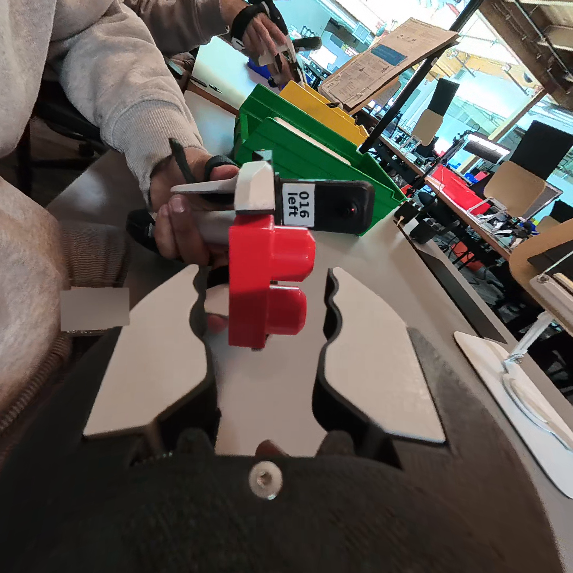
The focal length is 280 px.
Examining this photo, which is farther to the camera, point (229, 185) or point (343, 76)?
point (343, 76)

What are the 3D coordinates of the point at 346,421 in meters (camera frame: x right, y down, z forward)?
(0.014, 0.033, 0.071)

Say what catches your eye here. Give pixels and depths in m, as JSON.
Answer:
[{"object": "counter", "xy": [386, 275], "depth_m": 0.510}]

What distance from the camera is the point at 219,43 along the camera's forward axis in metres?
1.33

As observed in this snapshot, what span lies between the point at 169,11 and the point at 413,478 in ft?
3.02

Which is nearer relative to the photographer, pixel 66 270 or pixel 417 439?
pixel 417 439

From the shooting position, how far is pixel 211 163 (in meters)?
0.17

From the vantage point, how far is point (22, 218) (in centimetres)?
22.7

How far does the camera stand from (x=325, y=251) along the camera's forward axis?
1.454 feet

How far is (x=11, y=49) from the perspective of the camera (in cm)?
15.2

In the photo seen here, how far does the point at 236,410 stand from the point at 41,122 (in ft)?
6.09

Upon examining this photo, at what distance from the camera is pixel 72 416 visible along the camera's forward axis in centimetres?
6.1

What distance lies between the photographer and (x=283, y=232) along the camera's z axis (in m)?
0.13

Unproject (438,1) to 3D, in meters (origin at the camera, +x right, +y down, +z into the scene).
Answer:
(2.504, -4.749, 4.910)

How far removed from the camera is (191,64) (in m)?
0.82

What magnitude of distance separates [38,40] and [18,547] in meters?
0.28

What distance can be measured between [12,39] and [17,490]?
254 mm

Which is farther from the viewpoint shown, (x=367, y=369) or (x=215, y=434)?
(x=215, y=434)
